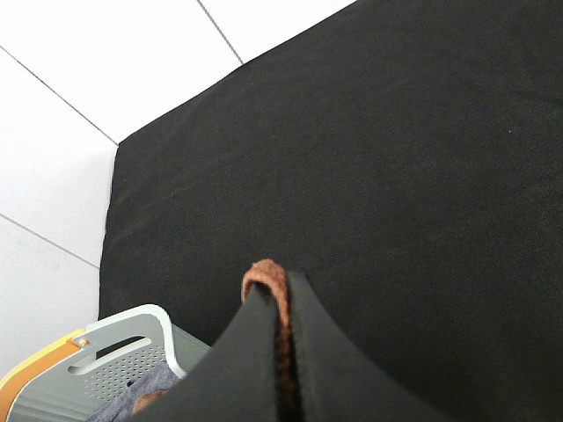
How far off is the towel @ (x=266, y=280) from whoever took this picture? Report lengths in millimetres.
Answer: approx. 107 millimetres
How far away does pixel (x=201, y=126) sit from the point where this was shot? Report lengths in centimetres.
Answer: approx. 97.6 centimetres
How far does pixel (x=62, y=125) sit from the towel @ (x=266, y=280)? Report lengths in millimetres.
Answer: approx. 1033 millimetres
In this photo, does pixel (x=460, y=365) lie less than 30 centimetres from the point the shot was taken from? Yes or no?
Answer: no
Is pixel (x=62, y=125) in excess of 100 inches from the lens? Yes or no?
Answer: no
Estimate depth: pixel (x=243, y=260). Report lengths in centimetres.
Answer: approx. 69.1 centimetres
